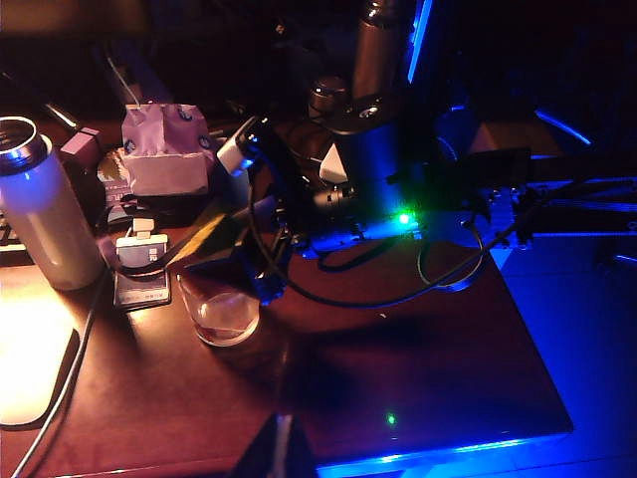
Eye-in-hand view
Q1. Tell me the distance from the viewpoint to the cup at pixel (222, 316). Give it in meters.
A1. About 0.453 meters from the camera.

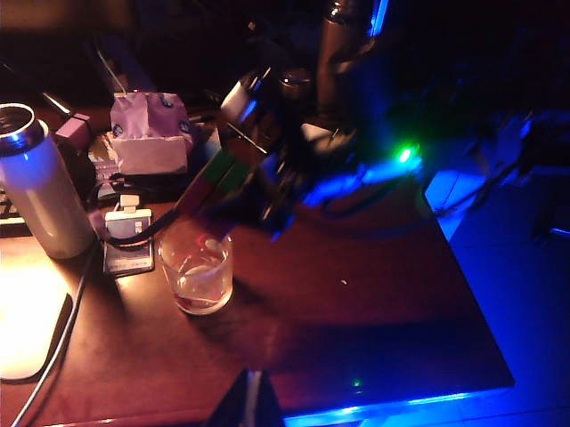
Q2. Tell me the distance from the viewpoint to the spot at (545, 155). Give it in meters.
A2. About 0.278 meters from the camera.

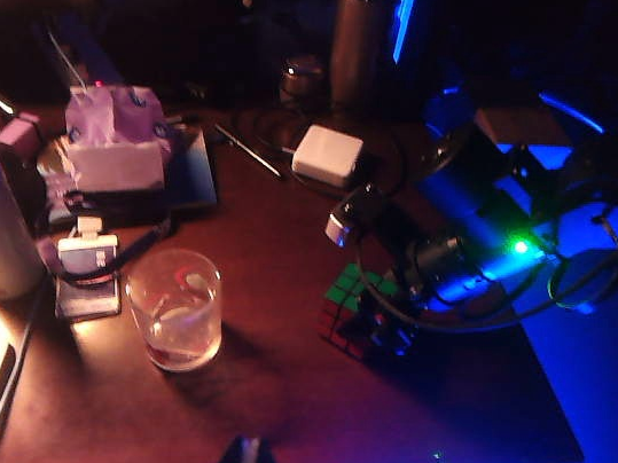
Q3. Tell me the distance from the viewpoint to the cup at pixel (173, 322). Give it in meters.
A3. About 0.441 meters from the camera.

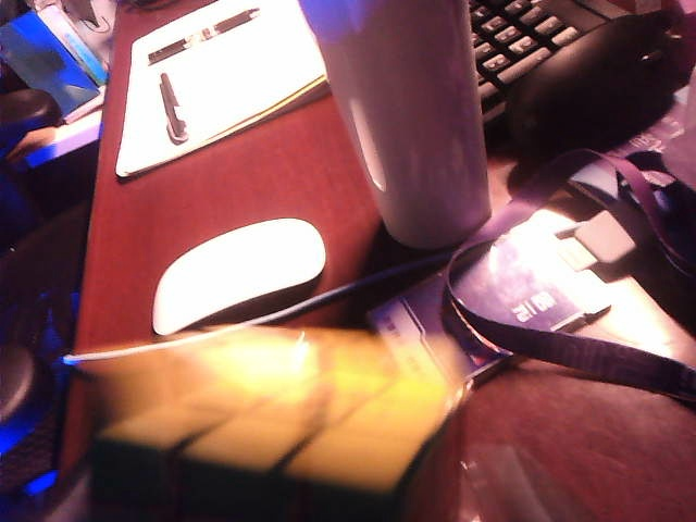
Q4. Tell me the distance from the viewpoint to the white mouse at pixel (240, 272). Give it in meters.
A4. About 0.300 meters from the camera.

